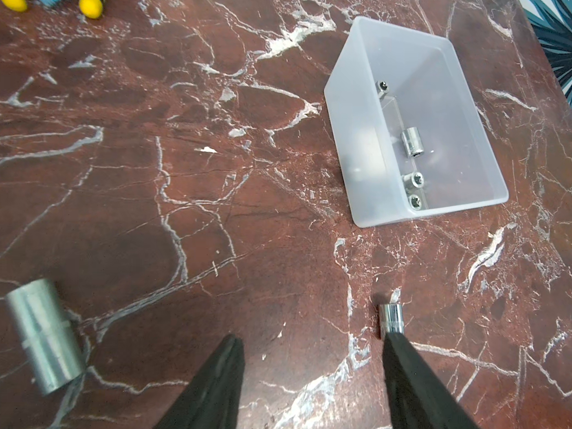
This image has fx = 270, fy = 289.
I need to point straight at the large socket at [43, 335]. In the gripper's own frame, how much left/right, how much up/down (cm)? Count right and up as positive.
-12.6, -2.6
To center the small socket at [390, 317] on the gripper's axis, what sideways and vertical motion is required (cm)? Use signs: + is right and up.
+5.9, -8.6
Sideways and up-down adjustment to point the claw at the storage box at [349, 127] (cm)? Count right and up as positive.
+3.0, +2.9
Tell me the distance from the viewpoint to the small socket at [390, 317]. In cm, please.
20.6
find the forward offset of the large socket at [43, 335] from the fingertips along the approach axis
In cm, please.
2.3
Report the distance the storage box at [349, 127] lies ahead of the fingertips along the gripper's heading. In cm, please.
15.8
